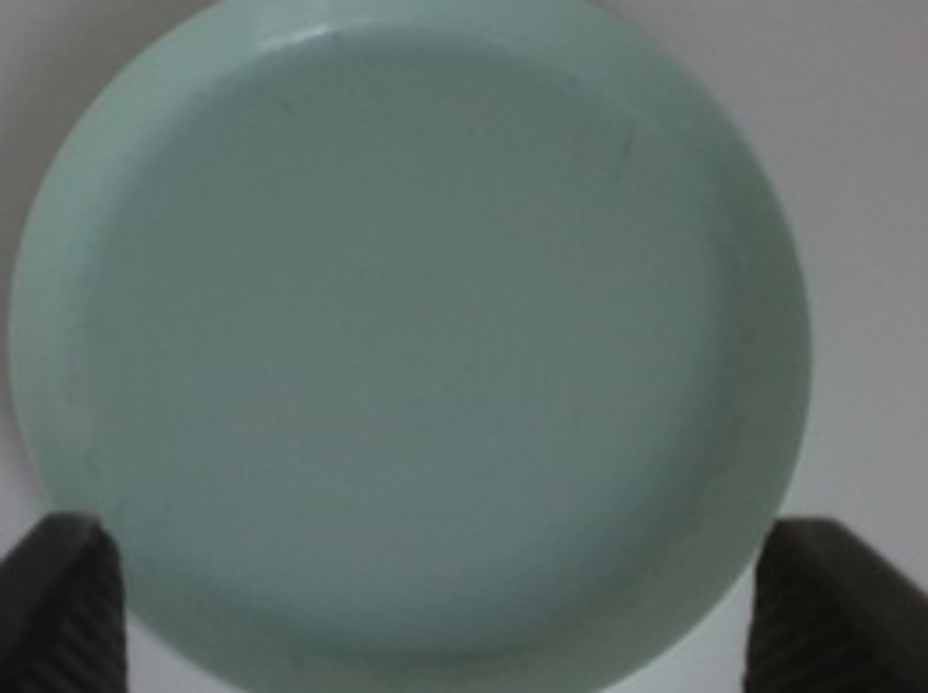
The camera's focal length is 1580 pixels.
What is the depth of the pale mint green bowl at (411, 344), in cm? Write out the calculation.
True span ≈ 18.4 cm
Opposite edges: (12, 344), (807, 344)
Span in the image = 807 − 12 = 795 px
Distance from the camera = focal length × true span / span in the image = 1580 × 18.4 / 795 = 36.6 cm
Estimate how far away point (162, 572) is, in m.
0.350
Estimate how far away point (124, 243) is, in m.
0.381
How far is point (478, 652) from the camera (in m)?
0.346
